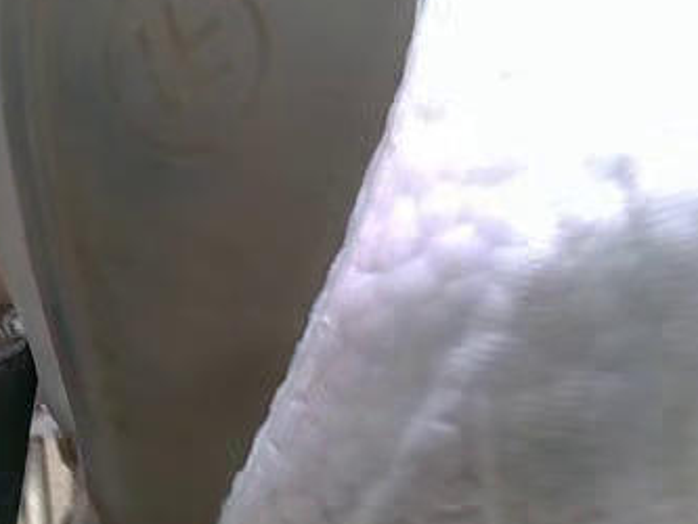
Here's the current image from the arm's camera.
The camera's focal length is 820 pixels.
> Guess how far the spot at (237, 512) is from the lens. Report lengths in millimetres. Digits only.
64
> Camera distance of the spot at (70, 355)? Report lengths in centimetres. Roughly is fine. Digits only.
8
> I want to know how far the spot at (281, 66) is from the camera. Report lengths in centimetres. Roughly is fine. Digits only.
7
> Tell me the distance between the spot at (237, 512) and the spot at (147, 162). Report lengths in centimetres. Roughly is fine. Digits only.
3
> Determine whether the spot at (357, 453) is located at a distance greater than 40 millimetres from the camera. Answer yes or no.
yes
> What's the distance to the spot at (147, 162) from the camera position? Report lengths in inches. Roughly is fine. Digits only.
3
